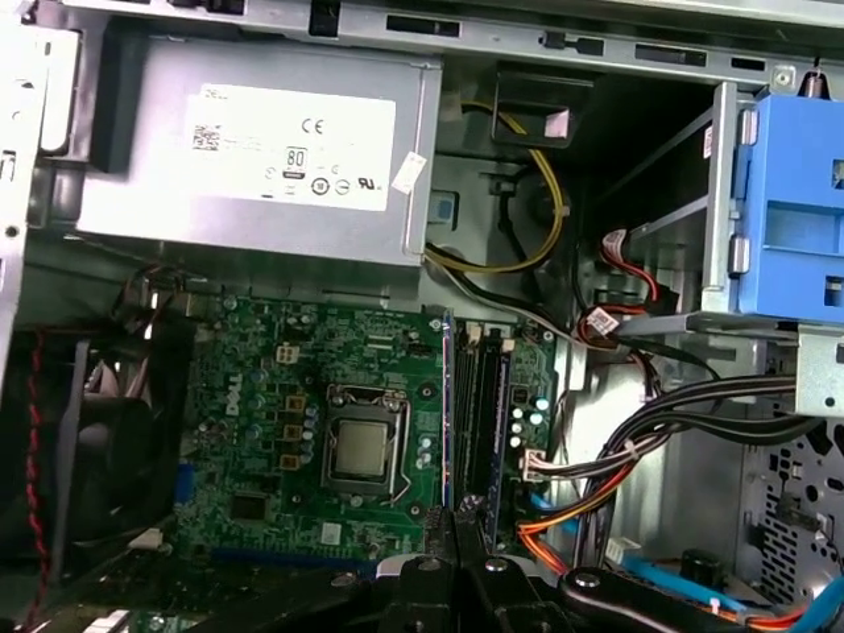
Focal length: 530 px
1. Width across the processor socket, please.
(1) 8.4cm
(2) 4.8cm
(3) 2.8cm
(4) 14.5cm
2
